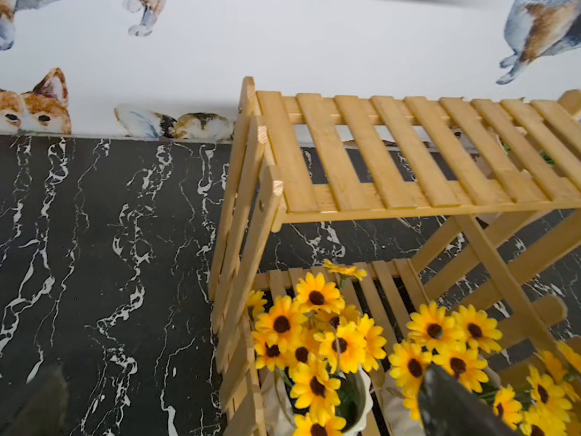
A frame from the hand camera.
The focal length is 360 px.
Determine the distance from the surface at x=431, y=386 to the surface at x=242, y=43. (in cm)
50.9 cm
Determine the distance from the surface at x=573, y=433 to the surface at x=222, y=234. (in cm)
30.6 cm
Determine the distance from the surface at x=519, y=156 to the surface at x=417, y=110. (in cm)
7.7 cm
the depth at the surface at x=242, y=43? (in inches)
20.1 in
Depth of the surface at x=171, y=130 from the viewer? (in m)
0.599 m
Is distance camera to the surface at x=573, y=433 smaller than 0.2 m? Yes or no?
No
